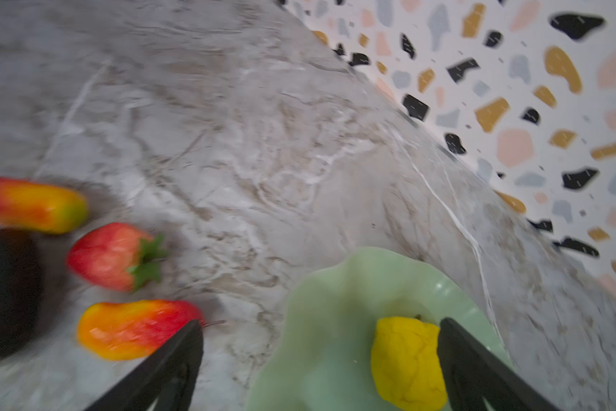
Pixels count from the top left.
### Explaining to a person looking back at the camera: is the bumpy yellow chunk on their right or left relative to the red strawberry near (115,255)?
Left

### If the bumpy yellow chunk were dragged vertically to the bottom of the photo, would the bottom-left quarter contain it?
No

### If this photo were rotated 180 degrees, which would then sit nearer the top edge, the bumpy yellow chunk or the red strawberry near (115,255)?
The bumpy yellow chunk

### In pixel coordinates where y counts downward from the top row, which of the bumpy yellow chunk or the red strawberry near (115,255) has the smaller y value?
The red strawberry

